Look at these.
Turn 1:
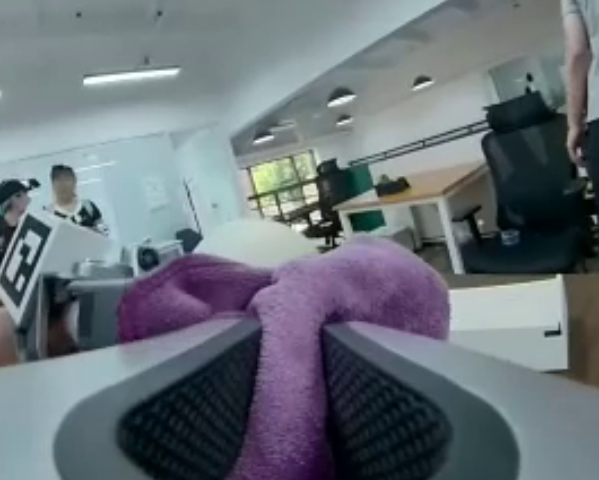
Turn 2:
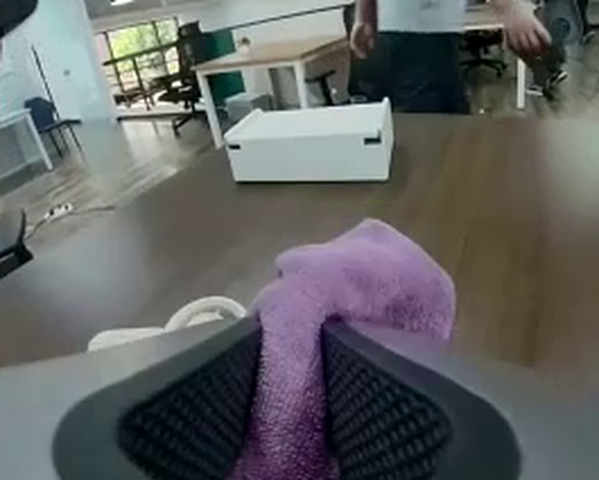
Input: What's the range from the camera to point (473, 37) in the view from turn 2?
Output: 3.28 meters
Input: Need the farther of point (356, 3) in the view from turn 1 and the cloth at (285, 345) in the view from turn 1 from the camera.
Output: Point (356, 3) in the view from turn 1
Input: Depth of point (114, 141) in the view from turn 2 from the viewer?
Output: 3.97 meters
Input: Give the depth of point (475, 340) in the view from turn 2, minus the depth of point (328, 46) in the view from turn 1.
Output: -3.22 meters
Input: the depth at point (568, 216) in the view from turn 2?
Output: 0.33 meters
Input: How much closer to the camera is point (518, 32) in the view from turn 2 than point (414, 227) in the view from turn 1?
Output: 2.70 meters
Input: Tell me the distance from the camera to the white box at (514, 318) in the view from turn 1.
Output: 0.46 meters
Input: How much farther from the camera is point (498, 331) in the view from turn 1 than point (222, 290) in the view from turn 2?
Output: 0.10 meters
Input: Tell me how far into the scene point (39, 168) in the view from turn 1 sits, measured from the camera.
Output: 4.24 meters
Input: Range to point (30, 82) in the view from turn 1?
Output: 3.98 meters
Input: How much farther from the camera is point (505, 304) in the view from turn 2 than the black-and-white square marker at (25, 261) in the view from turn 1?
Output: 0.09 meters
